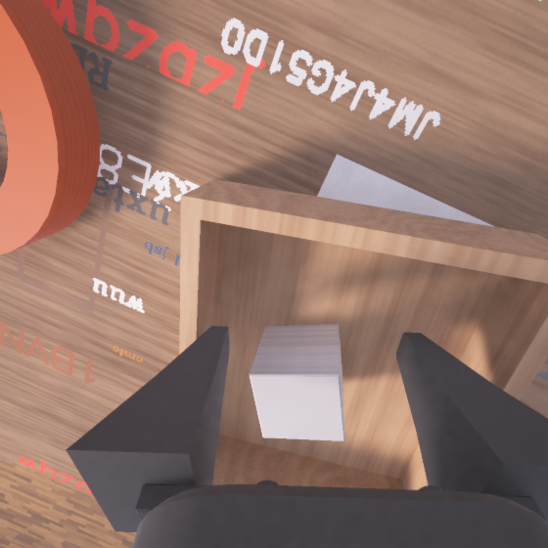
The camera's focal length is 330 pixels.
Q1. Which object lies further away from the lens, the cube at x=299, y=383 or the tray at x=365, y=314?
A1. The tray.

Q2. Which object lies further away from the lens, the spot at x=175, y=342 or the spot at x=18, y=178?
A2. The spot at x=175, y=342.

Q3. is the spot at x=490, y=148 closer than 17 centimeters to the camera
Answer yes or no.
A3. Yes.

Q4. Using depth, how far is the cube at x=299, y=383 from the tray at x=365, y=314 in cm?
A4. ~4.5 centimeters.

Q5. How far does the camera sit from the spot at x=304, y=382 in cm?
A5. ~12.6 centimeters.

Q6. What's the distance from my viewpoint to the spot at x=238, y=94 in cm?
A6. ~12.3 centimeters.

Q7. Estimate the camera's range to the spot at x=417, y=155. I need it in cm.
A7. ~12.1 centimeters.

